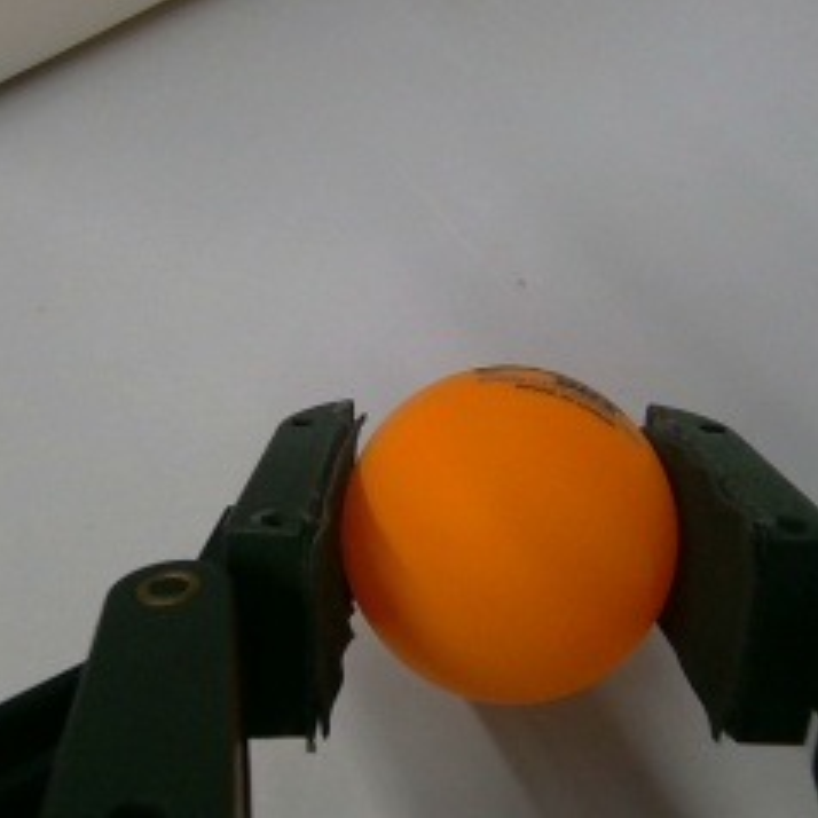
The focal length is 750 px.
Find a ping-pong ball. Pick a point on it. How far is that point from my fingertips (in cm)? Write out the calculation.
Where the fingertips would meet: pixel (484, 448), depth: about 11.2 cm
Ping-pong ball: pixel (510, 534), depth: about 6.4 cm
Ahead = object depth - fingertip depth = 6.4 - 11.2 = -4.8 cm
Right of the fingertips: about -0.2 cm
Down from the fingertips: about 0.5 cm
Total distance = sqrt(ahead^2 + right^2 + down^2) = sqrt((-4.8)^2 + (-0.2)^2 + 0.5^2) = 4.8 cm
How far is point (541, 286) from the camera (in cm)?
15.1
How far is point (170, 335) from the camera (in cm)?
15.8
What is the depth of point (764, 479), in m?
0.075
